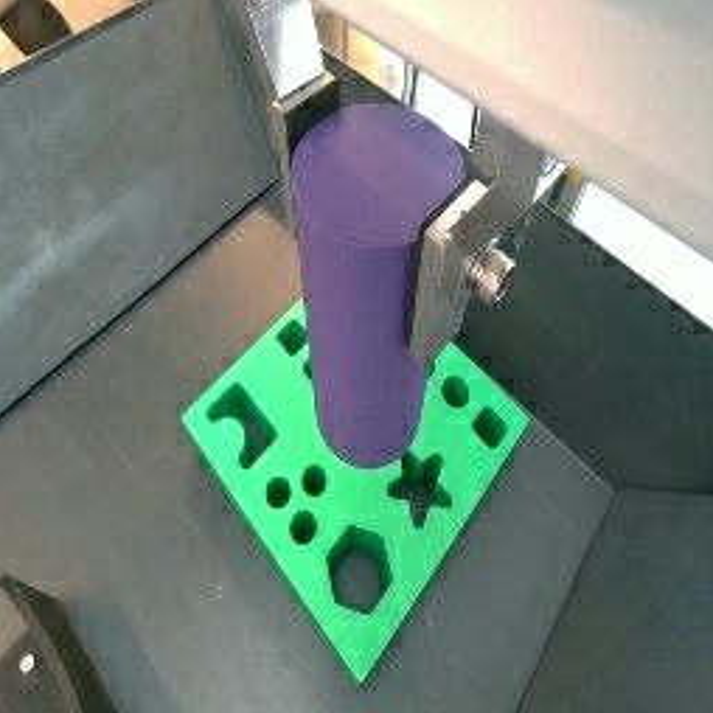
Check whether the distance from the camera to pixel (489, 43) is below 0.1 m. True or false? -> true
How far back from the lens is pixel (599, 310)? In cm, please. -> It's 37.5 cm away.
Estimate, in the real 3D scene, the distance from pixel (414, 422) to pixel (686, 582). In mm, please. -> 301 mm or so.
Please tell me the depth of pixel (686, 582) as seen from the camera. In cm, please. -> Estimated at 34.1 cm.
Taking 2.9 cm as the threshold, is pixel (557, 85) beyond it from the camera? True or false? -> true
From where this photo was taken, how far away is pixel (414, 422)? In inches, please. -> 7.2 in, roughly.
